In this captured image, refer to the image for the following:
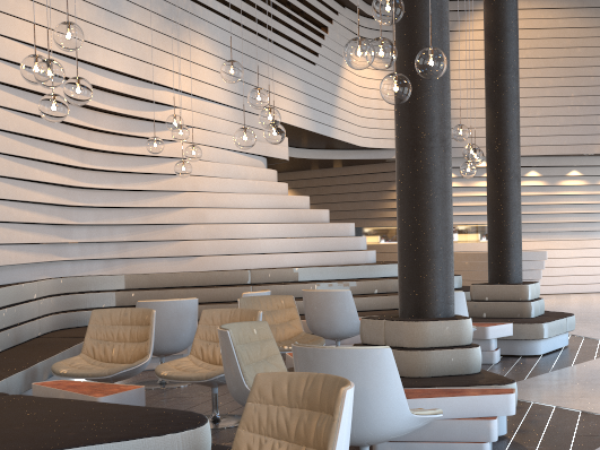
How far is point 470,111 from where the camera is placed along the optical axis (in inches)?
731

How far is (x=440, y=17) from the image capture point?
21.3 feet

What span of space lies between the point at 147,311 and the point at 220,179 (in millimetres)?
4463

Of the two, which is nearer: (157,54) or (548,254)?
(157,54)

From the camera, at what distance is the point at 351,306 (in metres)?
9.44

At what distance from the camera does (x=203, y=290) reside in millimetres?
11168

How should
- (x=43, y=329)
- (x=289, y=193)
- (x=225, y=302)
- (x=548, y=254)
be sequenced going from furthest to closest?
1. (x=289, y=193)
2. (x=548, y=254)
3. (x=225, y=302)
4. (x=43, y=329)

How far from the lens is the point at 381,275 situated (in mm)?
12326

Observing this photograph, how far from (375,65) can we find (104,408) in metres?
2.25

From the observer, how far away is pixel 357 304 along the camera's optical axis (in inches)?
457

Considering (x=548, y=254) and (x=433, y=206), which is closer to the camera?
(x=433, y=206)

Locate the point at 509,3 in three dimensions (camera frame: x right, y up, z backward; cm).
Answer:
(224, 236, -1067)

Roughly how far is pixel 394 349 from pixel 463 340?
1.47ft

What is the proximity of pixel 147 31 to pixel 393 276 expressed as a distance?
4283mm

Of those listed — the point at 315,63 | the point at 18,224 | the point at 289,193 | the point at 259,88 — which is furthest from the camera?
the point at 289,193

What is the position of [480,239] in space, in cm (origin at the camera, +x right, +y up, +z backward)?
(364, -28, -1984)

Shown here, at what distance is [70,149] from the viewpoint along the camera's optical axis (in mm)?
9561

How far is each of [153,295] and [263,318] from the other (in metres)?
2.68

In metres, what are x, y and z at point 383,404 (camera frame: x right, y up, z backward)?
(0.38, -0.81, -4.48)

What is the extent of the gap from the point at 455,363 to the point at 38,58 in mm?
3055

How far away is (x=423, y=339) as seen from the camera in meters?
6.25

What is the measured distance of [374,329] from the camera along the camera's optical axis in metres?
6.51
